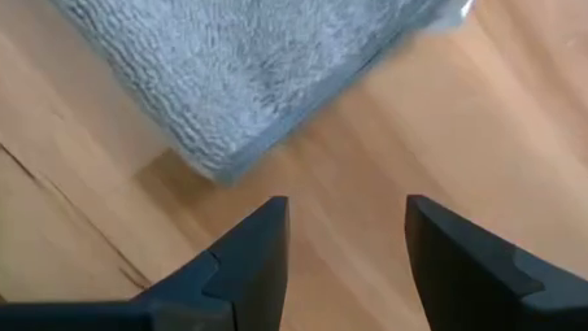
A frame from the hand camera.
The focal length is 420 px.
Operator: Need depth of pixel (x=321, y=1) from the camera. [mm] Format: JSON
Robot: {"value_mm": 145}
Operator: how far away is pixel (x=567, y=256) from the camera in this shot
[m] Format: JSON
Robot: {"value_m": 0.159}
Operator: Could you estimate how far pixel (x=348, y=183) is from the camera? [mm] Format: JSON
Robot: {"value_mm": 150}
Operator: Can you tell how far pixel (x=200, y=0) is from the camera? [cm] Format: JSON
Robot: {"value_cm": 14.1}
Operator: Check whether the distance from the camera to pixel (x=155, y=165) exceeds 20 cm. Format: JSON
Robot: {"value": false}
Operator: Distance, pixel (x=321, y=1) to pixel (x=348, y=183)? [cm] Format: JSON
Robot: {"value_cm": 6.5}
